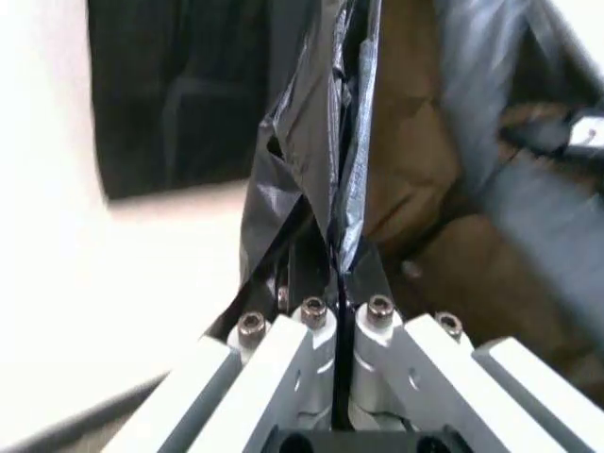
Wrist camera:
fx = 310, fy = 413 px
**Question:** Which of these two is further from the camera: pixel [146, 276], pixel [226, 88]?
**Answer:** pixel [146, 276]

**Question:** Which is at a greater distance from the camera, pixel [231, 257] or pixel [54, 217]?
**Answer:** pixel [231, 257]

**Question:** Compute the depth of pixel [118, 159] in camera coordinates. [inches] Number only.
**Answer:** 14.6

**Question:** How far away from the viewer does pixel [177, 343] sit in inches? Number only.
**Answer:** 24.2

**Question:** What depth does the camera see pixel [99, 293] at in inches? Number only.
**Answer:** 18.6

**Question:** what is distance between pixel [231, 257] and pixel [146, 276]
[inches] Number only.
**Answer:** 5.8

